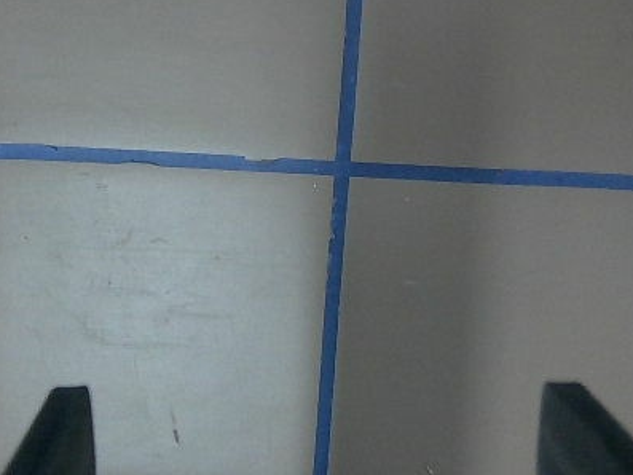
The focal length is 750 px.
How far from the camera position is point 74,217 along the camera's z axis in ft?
1.583

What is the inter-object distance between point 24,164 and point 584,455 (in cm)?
42.6

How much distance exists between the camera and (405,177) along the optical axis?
1.588ft

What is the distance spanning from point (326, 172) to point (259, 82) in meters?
0.072

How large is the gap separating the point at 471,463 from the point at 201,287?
0.221 m

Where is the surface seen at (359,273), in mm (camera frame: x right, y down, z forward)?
(28, 24, 496)

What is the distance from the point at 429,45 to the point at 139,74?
7.21 inches

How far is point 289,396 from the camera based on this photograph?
0.512 metres

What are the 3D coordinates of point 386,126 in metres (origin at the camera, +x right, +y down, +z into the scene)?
(0.044, -0.070, 0.477)

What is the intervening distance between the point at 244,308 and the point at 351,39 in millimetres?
188

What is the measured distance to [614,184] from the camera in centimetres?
48.9

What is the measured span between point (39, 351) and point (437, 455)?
0.927 feet

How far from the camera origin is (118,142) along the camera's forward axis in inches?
18.63

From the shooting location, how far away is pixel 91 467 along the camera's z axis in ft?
0.468

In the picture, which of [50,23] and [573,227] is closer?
[50,23]

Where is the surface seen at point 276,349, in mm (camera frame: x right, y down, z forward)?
(-27, 76, 505)

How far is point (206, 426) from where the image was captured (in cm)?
51.5

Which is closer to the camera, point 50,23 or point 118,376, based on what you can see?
point 50,23

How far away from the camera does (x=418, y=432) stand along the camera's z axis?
0.521m

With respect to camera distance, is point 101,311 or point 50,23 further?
point 101,311

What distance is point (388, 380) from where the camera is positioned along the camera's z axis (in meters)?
0.512
